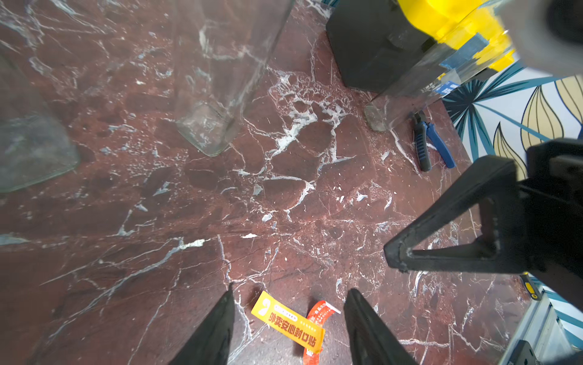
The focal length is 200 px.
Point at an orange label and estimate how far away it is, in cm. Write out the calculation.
Location: (300, 330)
Opposite edges: (257, 301), (322, 343)
Apparent span = √((322 − 257)² + (343 − 301)²) = 77 px
True span ≈ 7.4 cm
Depth = focal length × true span / apparent span = 200 × 7.4 / 77 = 19.2 cm
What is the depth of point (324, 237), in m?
0.260
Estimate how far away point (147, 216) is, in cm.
18.1
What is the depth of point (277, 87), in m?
0.304
